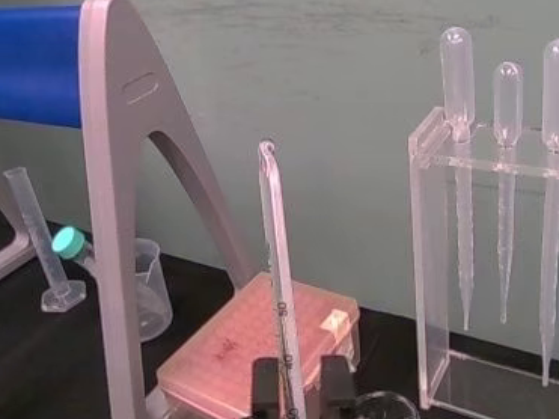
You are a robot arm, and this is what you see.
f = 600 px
Question: How far off is the point at (140, 195) from whoever took this picture? [centimetres]
Answer: 99.7

Question: How much distance separates the camera from the point at (544, 342)? [centimetres]
Answer: 35.6

Question: Work out how far the point at (149, 67) is from the point at (544, 342). [centimetres]
Answer: 28.0

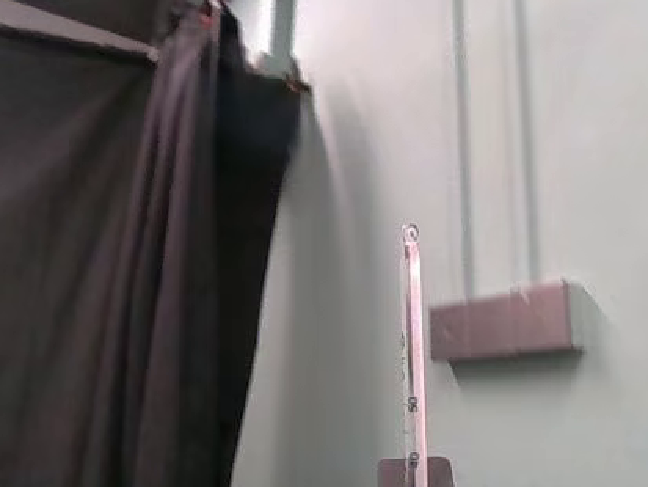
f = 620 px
Question: How far off is the point at (333, 95) from whoever took this picture? [centimetres]
Answer: 146.4

Question: How much distance separates the camera from the point at (320, 24)? [centimetres]
Answer: 158.9

Question: Work out how far the point at (349, 278) is from the point at (333, 95). [centimetres]
Answer: 46.5

